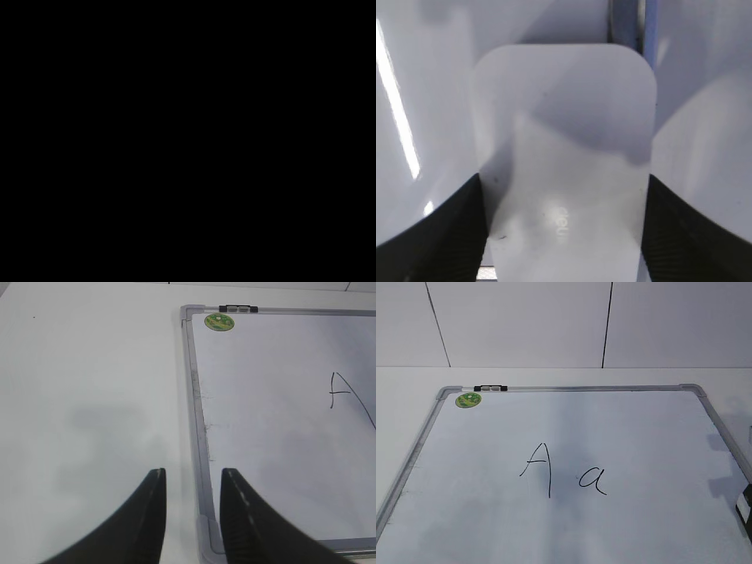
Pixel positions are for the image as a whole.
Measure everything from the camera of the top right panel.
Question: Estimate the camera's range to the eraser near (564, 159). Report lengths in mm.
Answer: 108mm.

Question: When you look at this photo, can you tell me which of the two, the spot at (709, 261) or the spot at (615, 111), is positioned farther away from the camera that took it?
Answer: The spot at (615, 111).

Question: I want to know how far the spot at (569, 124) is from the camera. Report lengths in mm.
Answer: 104mm.

